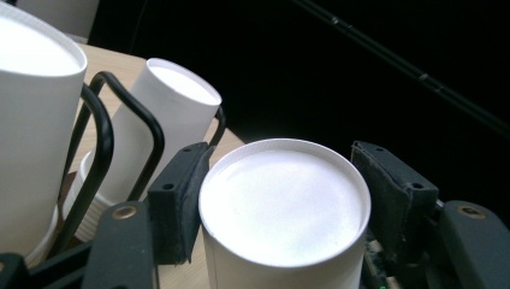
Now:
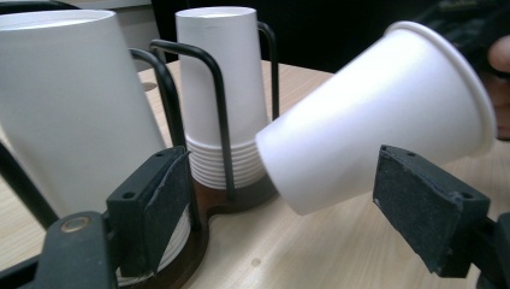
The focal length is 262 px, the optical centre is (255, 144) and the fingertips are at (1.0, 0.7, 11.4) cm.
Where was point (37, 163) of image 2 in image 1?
out of view
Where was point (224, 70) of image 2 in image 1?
[167, 144]
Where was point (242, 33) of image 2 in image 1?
[199, 118]
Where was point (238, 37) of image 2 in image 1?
[193, 121]
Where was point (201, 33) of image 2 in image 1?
[163, 100]
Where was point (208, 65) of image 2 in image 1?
[153, 134]
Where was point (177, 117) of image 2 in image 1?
[99, 179]
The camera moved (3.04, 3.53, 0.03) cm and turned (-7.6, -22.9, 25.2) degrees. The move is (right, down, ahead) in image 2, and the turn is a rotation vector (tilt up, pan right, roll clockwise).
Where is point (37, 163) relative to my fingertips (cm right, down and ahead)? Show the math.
Same point in image 1: out of view, so can't triangulate
Depth ≈ 10.9 cm
Right of the camera = (x - centre x) * depth / focal length = (37 - 255) * 10.9 / 262 = -9.1 cm
Down from the camera = (y - centre y) * depth / focal length = (163 - 144) * 10.9 / 262 = 0.8 cm
Offset = (right, down, depth) - fingertips = (-9.1, 0.8, 10.9) - (1.0, 0.7, 11.4) = (-10.1, 0.1, -0.5) cm
Between the fingers? no
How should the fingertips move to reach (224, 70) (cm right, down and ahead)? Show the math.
Same point in image 1: (167, 144)
Lens distortion: small
With the camera's turn undone = (167, 144) rotated by (7.6, 22.9, -25.2) degrees = (272, 124)
Disparity in y = 124 - 70 = 54 px
Pixels from centre = 124 - 144 = -20 px
Depth = (focal length * move down - pixels from centre * move ahead) / disparity = (262 * 3.53 - (-20) * 0.03) / 54 = (924.86 - (-0.6)) / 54 = 925.46 / 54 = 17.1 cm
Right of the camera = (x - centre x) * depth / focal length = (224 - 255) * 17.1 / 262 = -2.0 cm
Down from the camera = (y - centre y) * depth / focal length = (70 - 144) * 17.1 / 262 = -4.8 cm
Offset = (right, down, depth) - fingertips = (-2.0, -4.8, 17.1) - (1.0, 0.7, 11.4) = (-3.0, -5.5, 5.7) cm
Between the fingers? no
